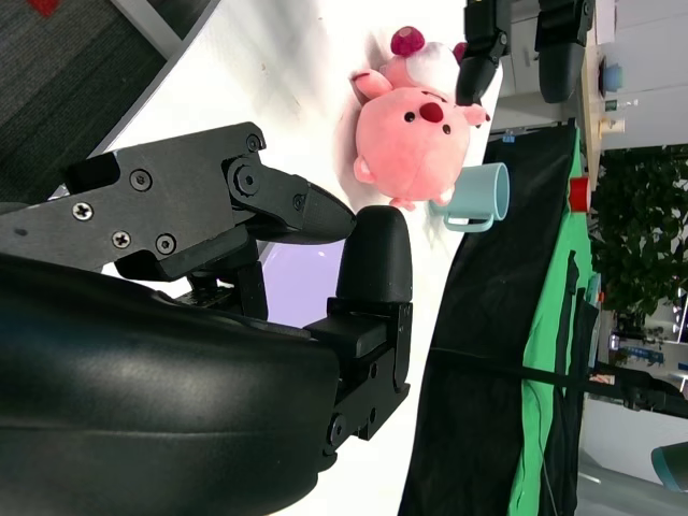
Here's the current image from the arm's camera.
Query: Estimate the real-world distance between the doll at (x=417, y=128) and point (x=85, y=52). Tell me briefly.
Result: Close to 82.4 cm.
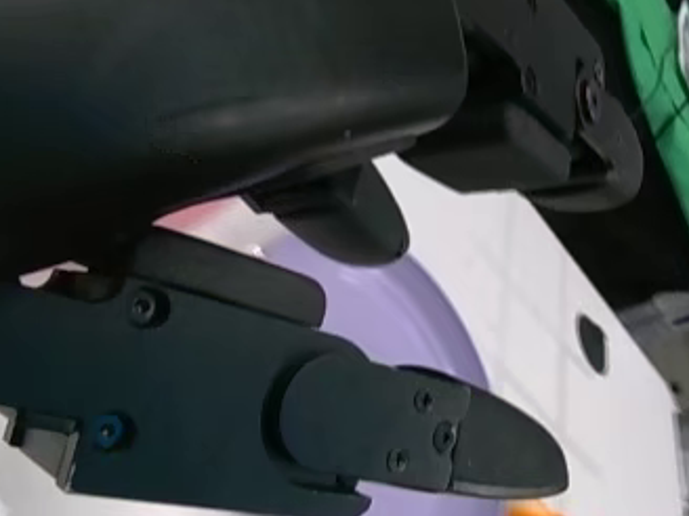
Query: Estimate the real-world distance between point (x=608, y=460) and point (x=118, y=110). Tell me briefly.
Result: Close to 68.2 cm.
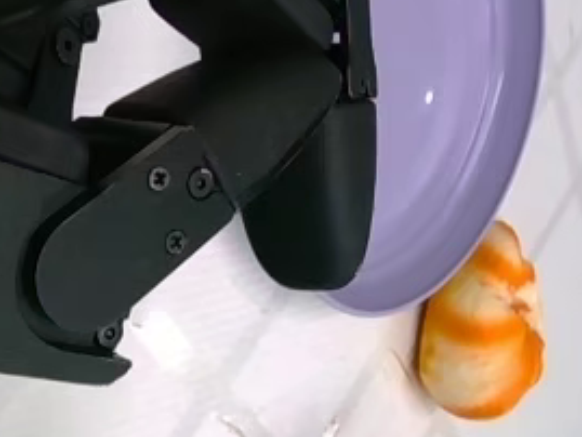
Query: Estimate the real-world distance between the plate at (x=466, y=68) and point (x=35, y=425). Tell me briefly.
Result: Close to 26.4 cm.
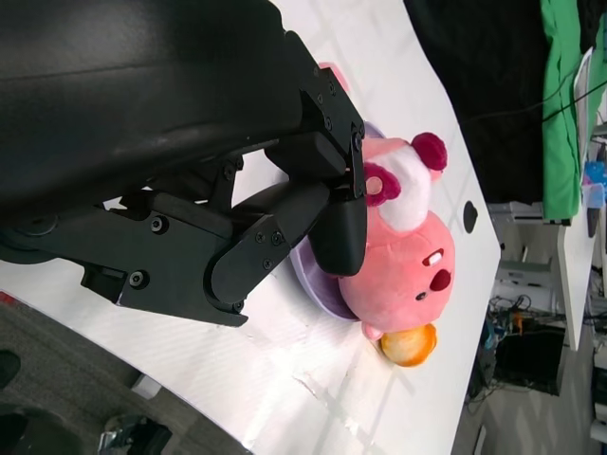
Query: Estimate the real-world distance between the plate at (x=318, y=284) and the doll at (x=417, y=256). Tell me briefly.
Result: Close to 9.4 cm.
